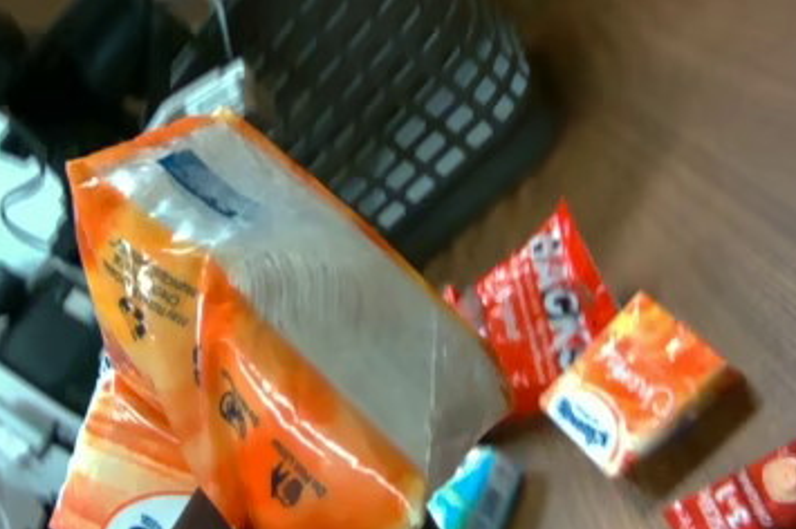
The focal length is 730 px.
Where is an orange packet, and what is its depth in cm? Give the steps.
Location: (646, 377)
Endpoints: (579, 443), (692, 331)
Apparent size = sqrt((692 - 579)**2 + (443 - 331)**2) = 159 px
Actual size ~ 7.2 cm
Depth = focal length * actual size / apparent size = 730 * 7.2 / 159 = 33.1 cm
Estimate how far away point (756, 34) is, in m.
0.461
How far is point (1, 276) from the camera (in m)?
2.718
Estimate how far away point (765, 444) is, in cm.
29.6
